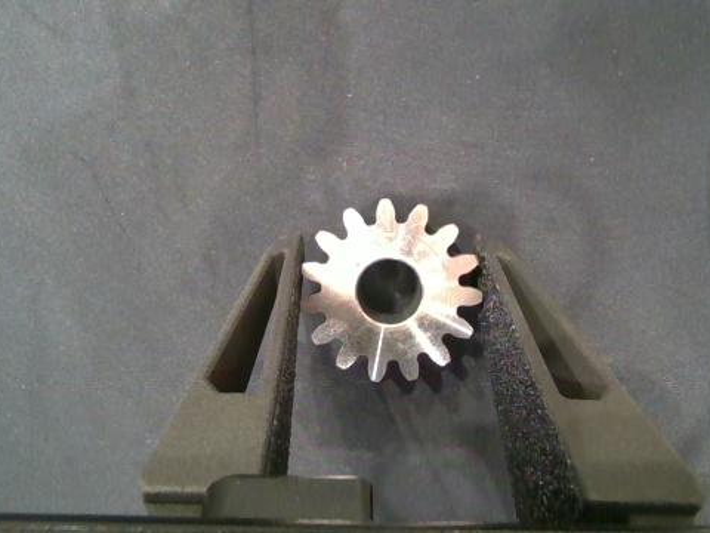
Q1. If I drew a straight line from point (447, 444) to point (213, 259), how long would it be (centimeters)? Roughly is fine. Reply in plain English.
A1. The distance separating point (447, 444) and point (213, 259) is roughly 8 cm.

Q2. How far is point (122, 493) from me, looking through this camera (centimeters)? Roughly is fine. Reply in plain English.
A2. Seen from the camera, point (122, 493) lies at a depth of 14 cm.

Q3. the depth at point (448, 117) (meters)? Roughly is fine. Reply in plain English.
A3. The camera sees point (448, 117) at a depth of 0.13 m.

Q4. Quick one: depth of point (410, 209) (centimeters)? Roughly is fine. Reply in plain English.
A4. The depth of point (410, 209) is 13 cm.

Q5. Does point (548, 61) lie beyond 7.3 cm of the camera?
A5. yes

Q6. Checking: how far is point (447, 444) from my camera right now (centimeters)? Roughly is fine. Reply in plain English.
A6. The range from the camera to point (447, 444) is 14 cm.

